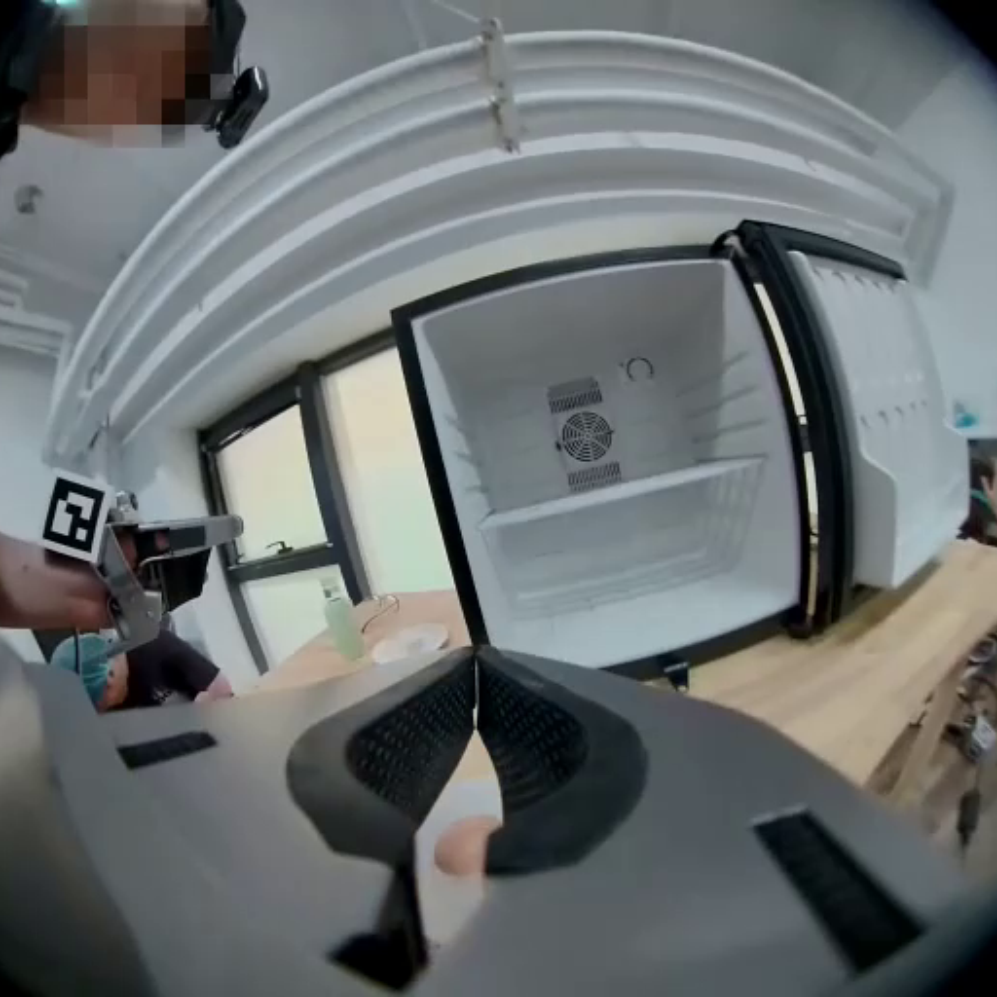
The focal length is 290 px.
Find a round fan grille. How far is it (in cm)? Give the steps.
Position in the image: (587, 435)
Edge pixels: (587, 411), (587, 460)
Span in pixels = 460 - 411 = 49 px
Physical span ≈ 8.1 cm
Distance = focal length × physical span / span in pixels = 290 × 8.1 / 49 = 47.9 cm
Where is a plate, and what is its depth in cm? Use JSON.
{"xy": [423, 639], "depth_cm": 53.1}
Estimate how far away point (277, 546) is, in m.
1.331
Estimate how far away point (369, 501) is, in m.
1.256
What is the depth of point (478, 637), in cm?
30.1
